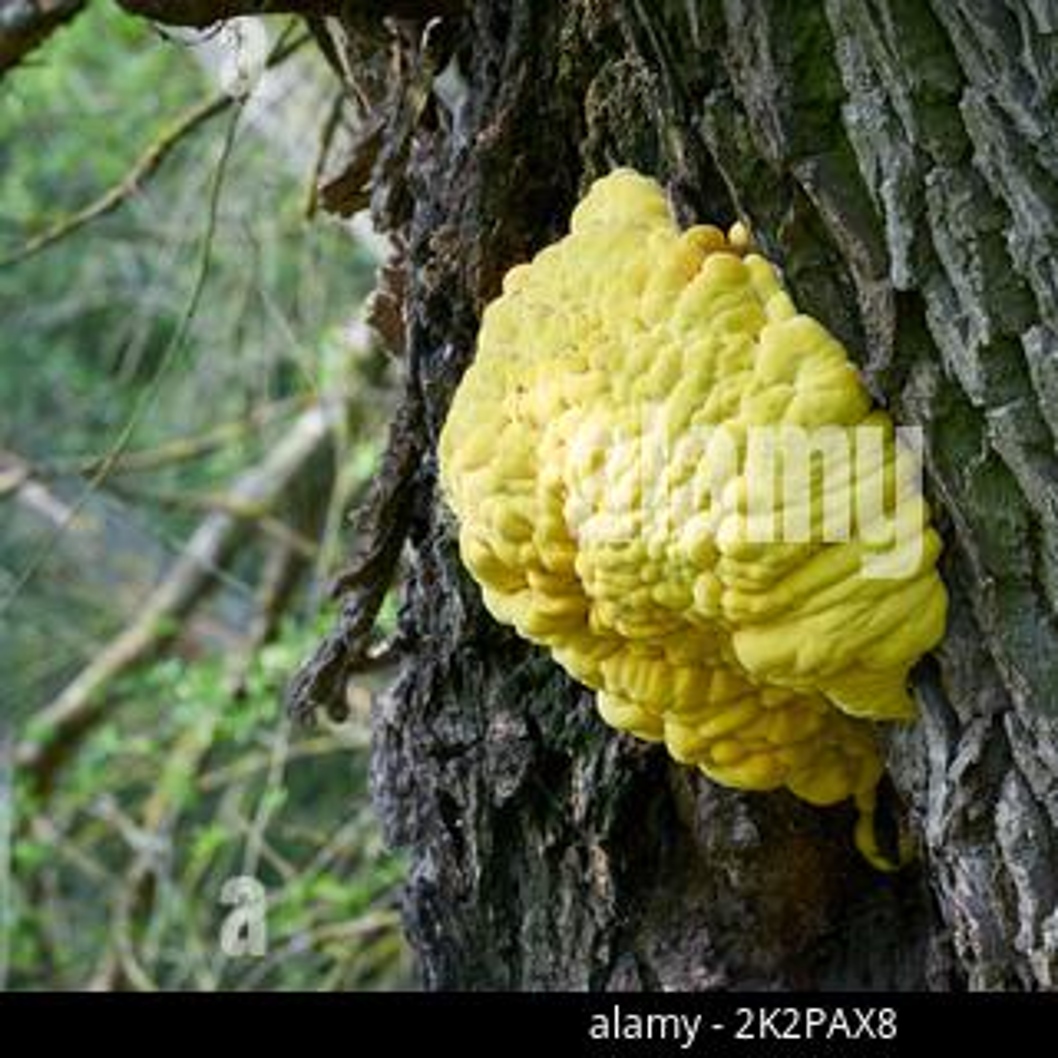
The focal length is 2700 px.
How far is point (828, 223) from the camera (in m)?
1.14
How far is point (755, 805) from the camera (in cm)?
140.4
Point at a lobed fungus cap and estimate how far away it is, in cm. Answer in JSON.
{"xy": [692, 500], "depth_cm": 115.8}
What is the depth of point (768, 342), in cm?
116.7
